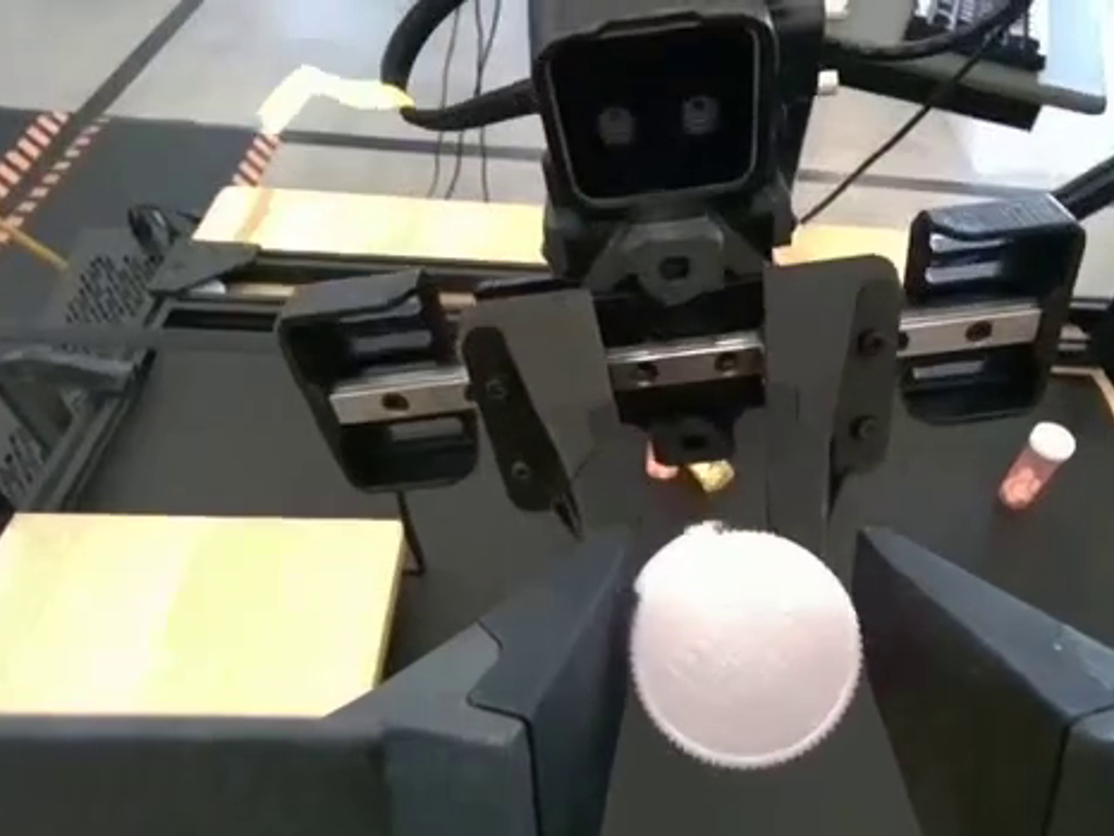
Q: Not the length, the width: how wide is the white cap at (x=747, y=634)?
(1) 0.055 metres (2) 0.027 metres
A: 2
